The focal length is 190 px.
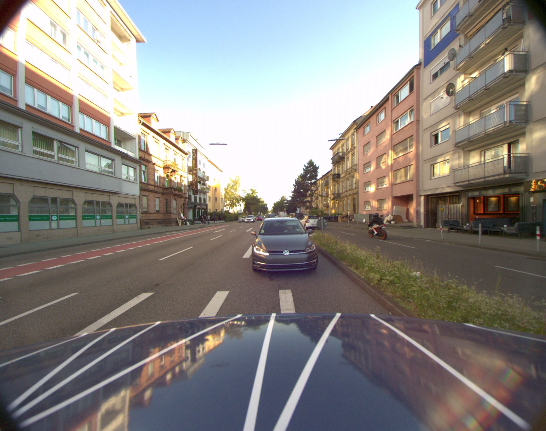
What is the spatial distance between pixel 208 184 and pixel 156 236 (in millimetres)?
31563

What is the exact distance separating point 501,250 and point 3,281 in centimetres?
1816

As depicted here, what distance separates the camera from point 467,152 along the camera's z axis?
1411 cm

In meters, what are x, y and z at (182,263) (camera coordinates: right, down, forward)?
(-3.37, 1.69, 7.09)

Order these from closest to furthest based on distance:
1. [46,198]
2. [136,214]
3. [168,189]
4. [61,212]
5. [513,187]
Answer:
[513,187] → [46,198] → [61,212] → [136,214] → [168,189]

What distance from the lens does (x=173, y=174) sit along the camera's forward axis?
96.9 feet

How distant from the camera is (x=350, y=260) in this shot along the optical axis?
5.30 metres

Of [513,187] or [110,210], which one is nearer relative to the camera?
[513,187]

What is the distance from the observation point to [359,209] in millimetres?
31273

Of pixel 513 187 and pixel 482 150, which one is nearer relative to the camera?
pixel 513 187

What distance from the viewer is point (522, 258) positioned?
23.8 feet

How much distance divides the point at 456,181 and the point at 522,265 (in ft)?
33.2

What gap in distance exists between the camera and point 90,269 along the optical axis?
6.66 metres

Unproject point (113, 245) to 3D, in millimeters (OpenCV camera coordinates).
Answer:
(-10471, 1819, 12520)

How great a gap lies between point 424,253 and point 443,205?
40.3 feet

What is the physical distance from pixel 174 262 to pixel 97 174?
1579 centimetres

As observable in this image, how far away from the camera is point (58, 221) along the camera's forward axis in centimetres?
1401

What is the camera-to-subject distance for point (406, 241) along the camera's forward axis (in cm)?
1193

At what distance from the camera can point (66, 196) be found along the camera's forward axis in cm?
1450

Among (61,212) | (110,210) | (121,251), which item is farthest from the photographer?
(110,210)

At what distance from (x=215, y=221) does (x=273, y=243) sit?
3803 cm

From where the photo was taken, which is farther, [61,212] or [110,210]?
[110,210]

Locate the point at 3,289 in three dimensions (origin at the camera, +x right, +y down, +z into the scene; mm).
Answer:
(-6956, 1848, 4928)
